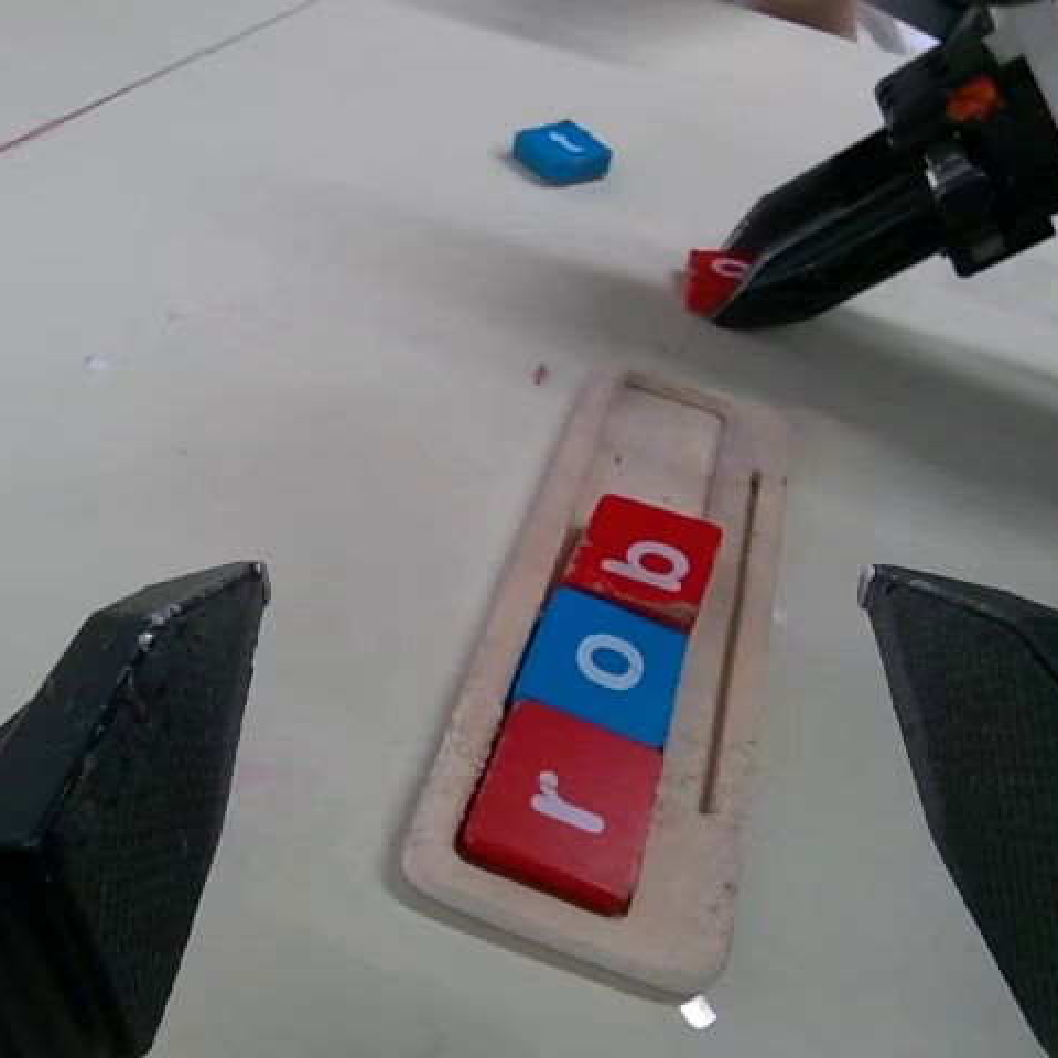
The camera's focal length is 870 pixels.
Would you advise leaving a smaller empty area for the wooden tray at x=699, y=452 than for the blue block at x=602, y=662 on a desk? No.
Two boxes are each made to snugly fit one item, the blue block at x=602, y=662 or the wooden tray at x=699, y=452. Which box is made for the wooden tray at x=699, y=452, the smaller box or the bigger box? The bigger box.
